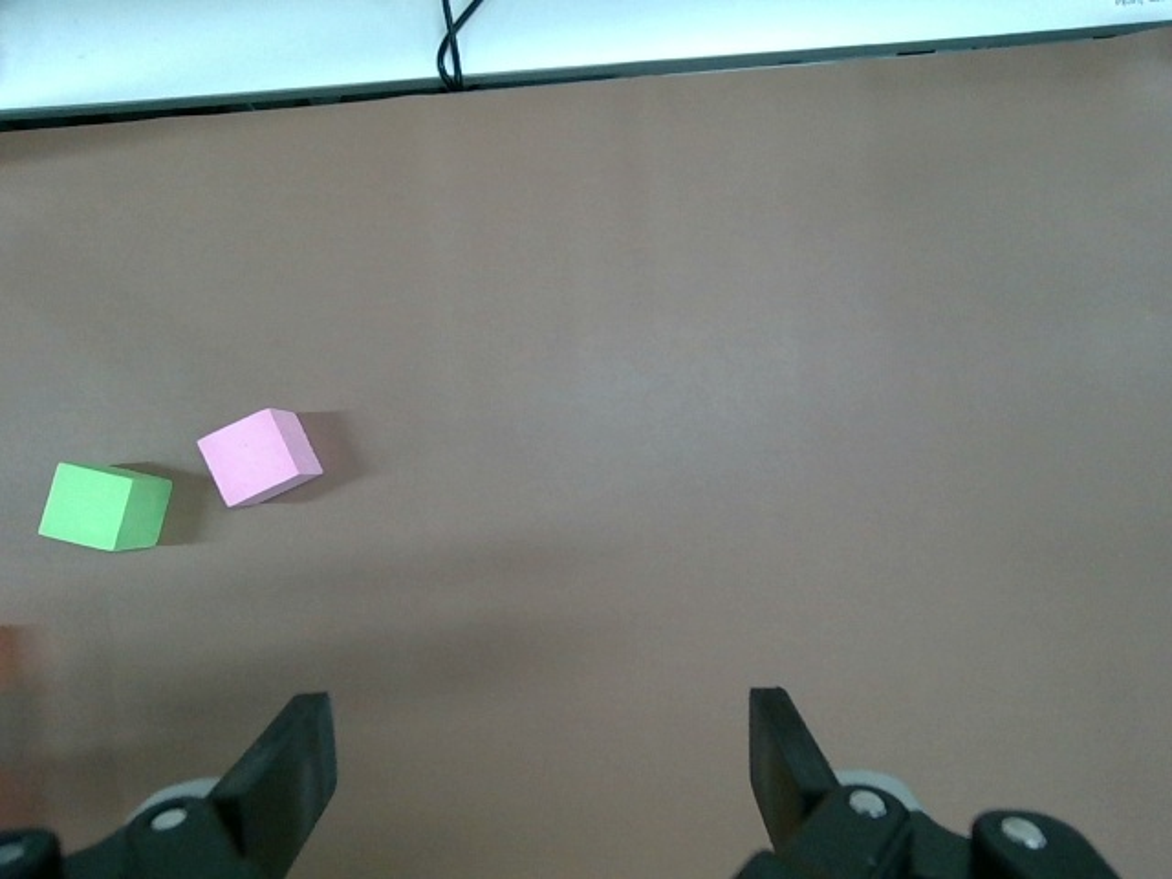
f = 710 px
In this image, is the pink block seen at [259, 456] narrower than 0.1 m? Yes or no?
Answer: Yes.
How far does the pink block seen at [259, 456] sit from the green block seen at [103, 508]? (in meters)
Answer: 0.129 m.
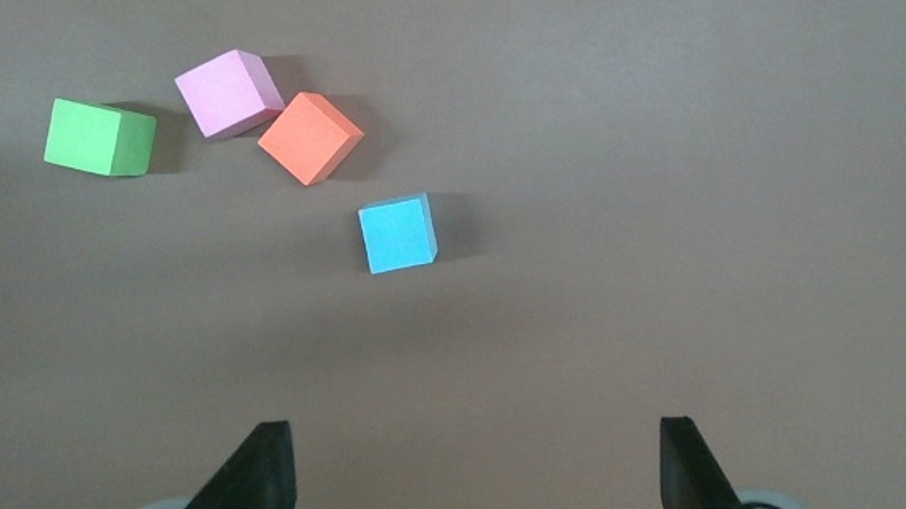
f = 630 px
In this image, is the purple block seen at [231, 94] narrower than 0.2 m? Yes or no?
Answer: Yes.
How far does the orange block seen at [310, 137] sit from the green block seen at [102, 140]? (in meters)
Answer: 0.189 m.
